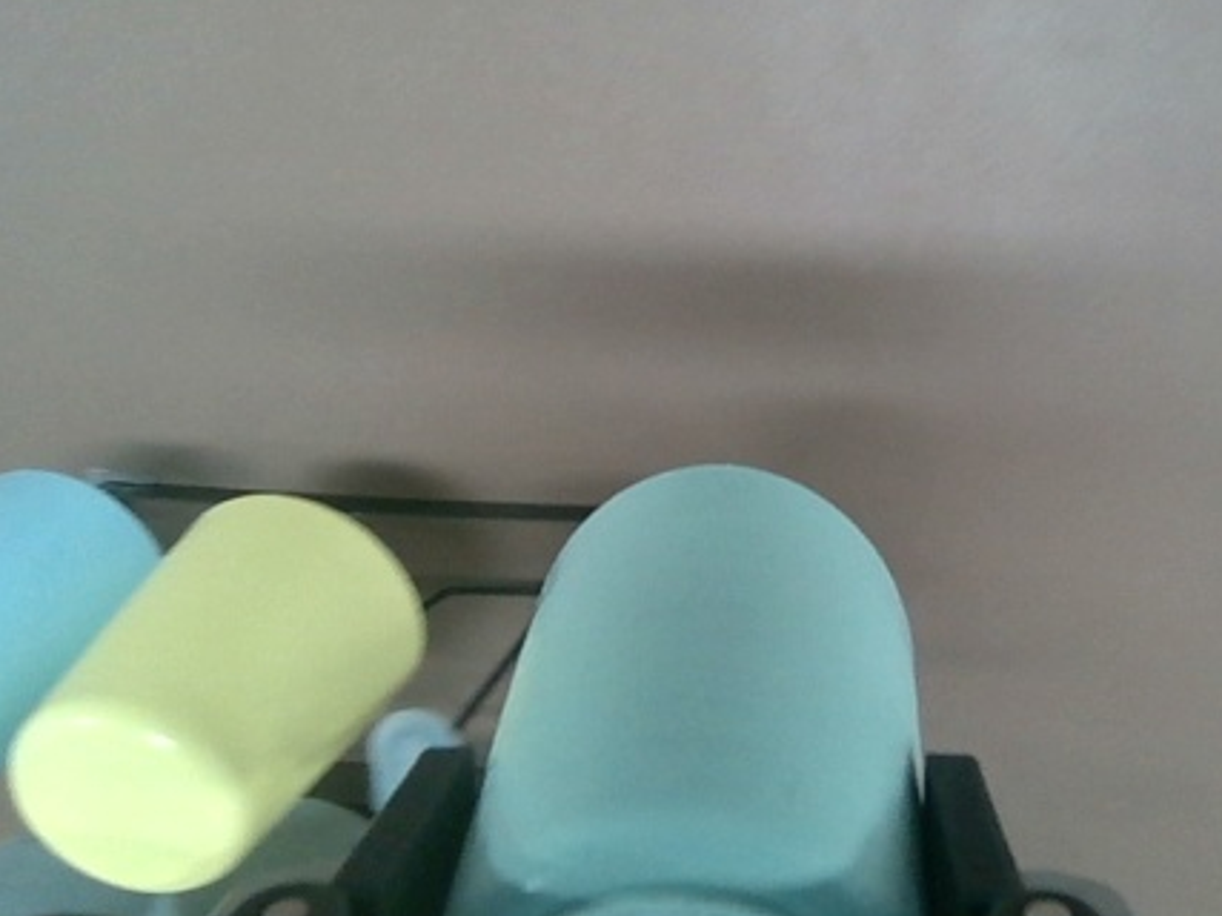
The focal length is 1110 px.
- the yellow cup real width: 6.5cm
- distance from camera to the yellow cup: 28.4cm
